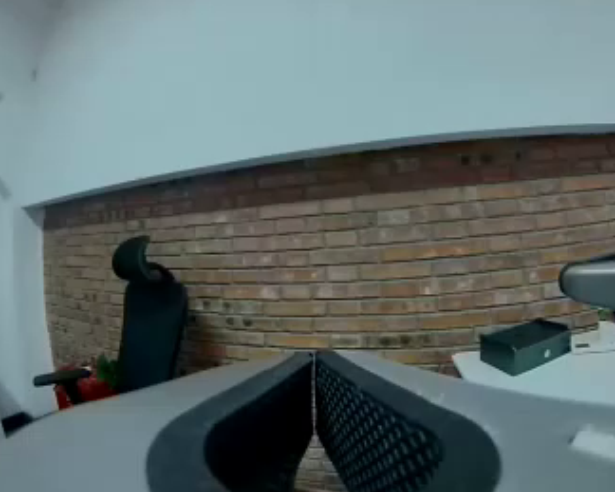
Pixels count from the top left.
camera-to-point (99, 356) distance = 1237 millimetres
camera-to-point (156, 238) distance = 1229 millimetres
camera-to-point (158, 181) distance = 1126 millimetres
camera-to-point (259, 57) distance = 914 millimetres
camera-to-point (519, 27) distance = 662 millimetres
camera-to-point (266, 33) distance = 904 millimetres
